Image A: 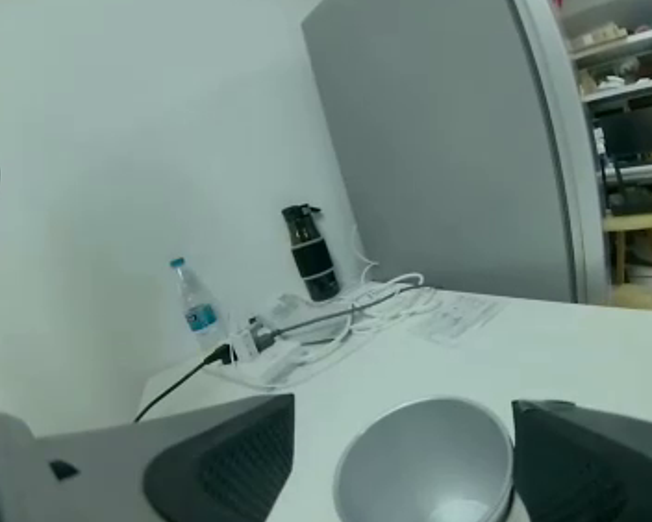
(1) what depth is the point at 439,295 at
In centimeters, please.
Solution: About 49.9 cm.
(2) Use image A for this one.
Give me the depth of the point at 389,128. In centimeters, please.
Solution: About 55.7 cm.
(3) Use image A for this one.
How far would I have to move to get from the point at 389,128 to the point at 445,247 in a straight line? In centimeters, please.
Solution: About 28.4 cm.
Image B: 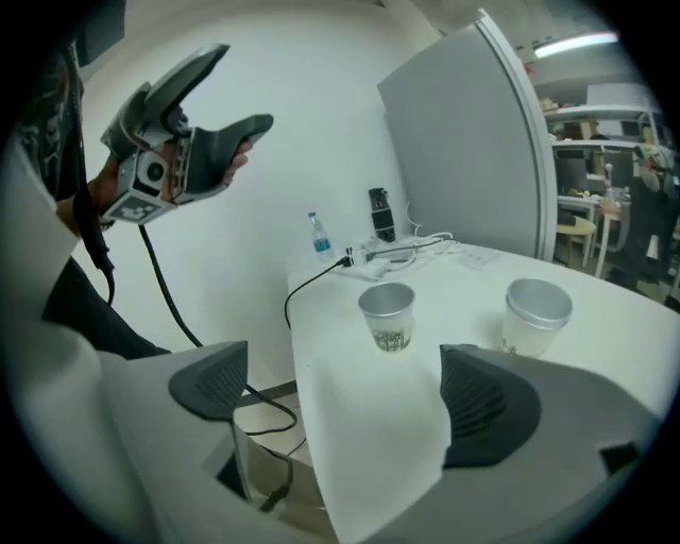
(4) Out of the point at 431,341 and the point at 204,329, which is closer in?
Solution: The point at 431,341.
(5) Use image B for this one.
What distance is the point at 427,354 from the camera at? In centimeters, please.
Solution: About 19.0 cm.
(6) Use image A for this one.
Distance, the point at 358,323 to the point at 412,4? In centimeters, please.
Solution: About 62.2 cm.
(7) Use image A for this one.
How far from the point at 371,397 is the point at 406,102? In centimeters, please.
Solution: About 53.0 cm.
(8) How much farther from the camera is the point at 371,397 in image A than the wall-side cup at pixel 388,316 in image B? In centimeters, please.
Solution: 13.9 cm.
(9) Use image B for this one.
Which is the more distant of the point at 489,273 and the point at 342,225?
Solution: The point at 342,225.
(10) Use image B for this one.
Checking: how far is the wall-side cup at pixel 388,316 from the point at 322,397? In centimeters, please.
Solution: About 13.7 cm.
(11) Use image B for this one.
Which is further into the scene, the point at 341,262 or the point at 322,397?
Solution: The point at 341,262.
